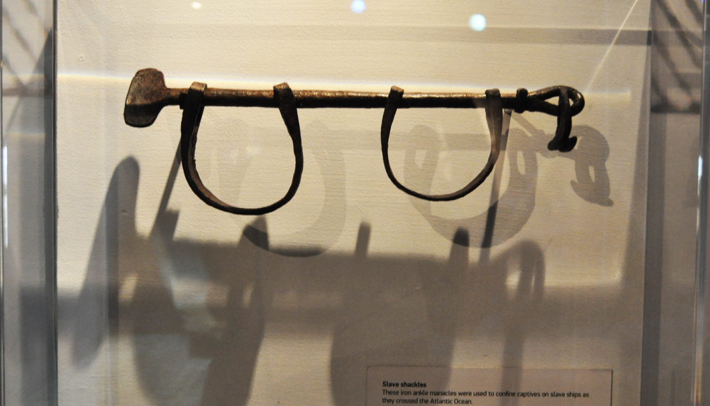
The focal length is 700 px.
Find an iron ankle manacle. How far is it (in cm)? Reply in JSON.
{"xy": [290, 101], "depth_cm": 59.2}
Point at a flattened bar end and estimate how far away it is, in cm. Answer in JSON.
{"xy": [145, 98], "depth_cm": 59.1}
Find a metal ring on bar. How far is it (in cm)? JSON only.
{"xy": [192, 141], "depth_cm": 59.8}
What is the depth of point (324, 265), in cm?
65.6
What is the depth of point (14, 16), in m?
0.591
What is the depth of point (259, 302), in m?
0.654
